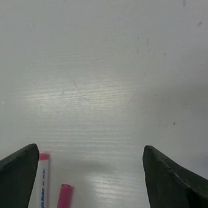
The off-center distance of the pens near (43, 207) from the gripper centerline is 0.061 meters to the left.
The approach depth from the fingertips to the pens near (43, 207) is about 0.022 meters.
